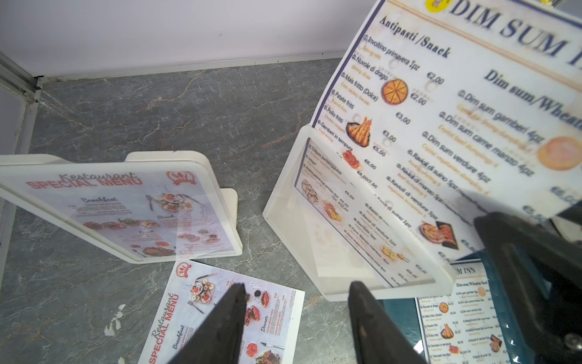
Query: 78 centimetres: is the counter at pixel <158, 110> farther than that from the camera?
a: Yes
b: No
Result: b
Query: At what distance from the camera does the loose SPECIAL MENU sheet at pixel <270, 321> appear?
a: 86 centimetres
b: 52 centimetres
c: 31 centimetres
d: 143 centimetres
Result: c
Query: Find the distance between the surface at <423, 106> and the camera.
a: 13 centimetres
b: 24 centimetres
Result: a
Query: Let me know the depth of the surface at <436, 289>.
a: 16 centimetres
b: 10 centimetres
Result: a
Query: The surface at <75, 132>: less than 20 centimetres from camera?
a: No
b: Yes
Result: a
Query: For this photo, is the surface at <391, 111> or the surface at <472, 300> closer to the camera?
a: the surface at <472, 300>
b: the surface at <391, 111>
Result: b
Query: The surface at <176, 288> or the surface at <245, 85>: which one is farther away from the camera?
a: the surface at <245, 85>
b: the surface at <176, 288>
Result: a
